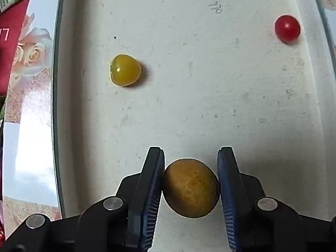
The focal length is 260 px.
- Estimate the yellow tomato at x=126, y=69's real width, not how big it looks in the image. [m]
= 0.023
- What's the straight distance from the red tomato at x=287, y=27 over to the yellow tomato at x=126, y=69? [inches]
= 5.1
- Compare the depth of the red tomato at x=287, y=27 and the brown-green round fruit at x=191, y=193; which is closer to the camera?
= brown-green round fruit
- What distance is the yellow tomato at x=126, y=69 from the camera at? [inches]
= 6.8
